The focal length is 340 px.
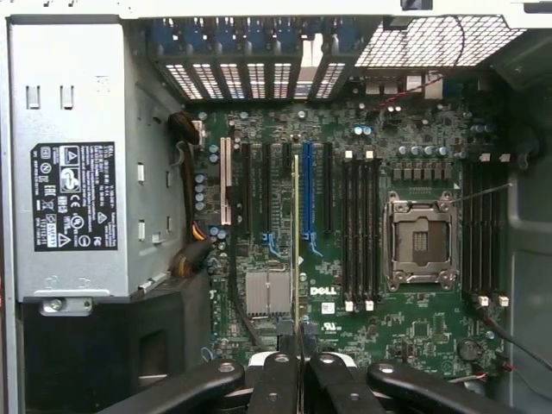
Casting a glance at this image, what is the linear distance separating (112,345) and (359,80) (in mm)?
295

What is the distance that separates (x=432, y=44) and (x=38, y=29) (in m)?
0.274

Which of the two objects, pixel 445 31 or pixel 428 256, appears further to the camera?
pixel 428 256

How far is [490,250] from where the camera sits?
1.142ft

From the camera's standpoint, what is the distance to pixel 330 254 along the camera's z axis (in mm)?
349

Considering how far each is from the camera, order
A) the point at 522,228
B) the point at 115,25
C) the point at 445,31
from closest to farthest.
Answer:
1. the point at 115,25
2. the point at 445,31
3. the point at 522,228

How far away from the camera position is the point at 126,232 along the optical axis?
0.202 m

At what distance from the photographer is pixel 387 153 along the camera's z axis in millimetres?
347

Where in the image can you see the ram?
(296, 250)

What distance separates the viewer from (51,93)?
0.651 ft

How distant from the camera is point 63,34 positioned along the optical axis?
0.647 ft

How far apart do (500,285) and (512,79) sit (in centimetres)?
20.3

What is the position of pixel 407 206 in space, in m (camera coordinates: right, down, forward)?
(0.135, -0.005, 0.346)

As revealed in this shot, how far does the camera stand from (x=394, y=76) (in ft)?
1.070

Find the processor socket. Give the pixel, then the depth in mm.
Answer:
[421, 241], 347 mm

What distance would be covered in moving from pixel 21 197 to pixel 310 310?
26.4 centimetres

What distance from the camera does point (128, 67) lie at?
0.673 feet

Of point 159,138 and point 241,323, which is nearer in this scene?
point 159,138

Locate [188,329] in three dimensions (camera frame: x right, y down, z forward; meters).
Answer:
(-0.062, 0.085, 0.244)
